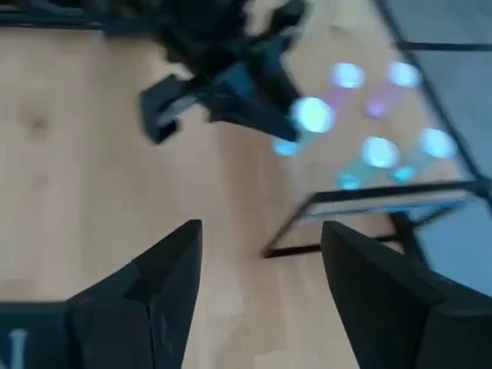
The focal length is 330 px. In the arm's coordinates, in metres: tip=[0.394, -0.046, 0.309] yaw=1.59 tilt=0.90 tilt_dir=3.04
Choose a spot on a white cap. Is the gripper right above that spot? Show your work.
White cap: at (378, 149)
Going straight down, the gripper lands at: (197, 337)
Offset right in the image ≈ 0.134 m
Offset up in the image ≈ 0.128 m
Image right, in the arm's axes = (cos(yaw), sin(yaw)) = (cos(1.59), sin(1.59)) = (-0.019, 1.000)
Image up, in the arm's axes = (-sin(yaw), cos(yaw)) = (-1.000, -0.019)
Move = offset right × image right + offset up × image up = 0.134 × (-0.019, 1.000) + 0.128 × (-1.000, -0.019) = (-0.131, 0.132) m
Goal = tip + move = (0.394, -0.046) + (-0.131, 0.132) = (0.263, 0.086) m
Distance to move = √((-0.131)² + 0.132²) = 0.186 m
Lined up (within 0.02 m)? 0.186 ≥ 0.02, so no
